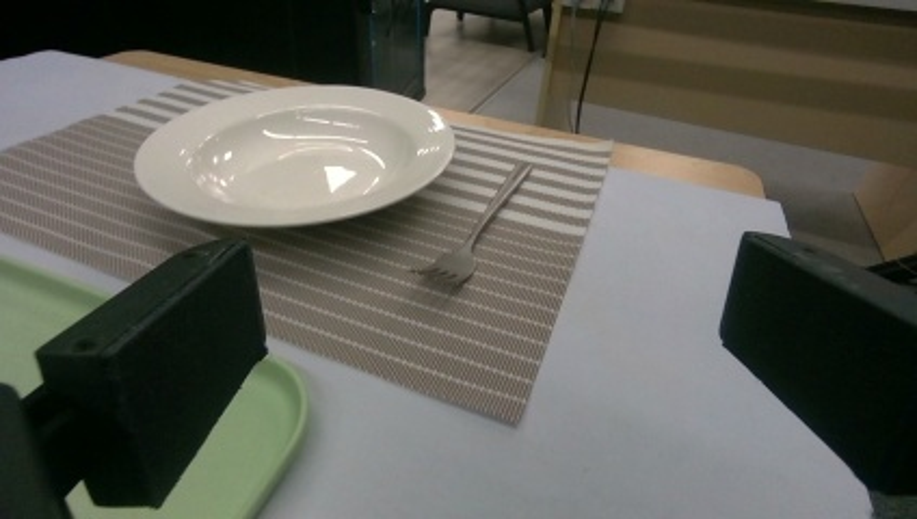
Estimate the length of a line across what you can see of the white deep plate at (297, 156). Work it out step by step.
True span: about 20.2 cm
Edges: (137, 156), (450, 156)
Apparent span = 450 - 137 = 313 px
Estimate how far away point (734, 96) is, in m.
1.328
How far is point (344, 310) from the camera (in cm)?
25.2
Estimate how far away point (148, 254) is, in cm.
27.9
